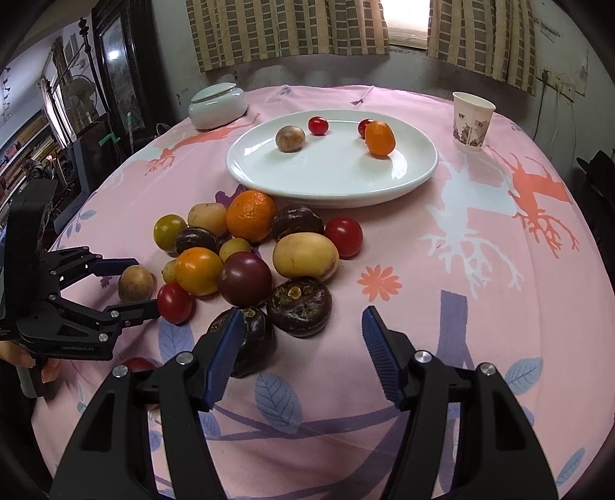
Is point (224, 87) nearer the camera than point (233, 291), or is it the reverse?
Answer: point (233, 291)
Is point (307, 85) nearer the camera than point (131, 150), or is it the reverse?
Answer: point (307, 85)
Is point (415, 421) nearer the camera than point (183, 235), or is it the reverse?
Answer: point (415, 421)
